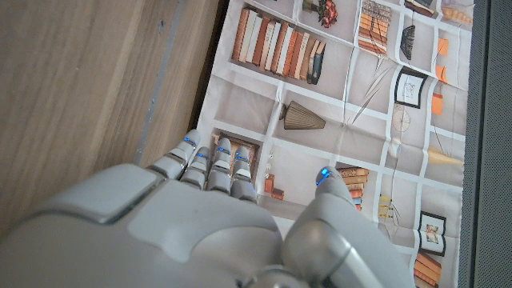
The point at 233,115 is 103 millimetres above the floor.
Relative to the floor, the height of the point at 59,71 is 0 millimetres.
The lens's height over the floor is 112 millimetres.
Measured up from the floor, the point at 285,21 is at 183 millimetres.
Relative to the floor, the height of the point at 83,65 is 0 millimetres.
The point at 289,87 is 236 millimetres above the floor.
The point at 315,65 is 298 millimetres above the floor.
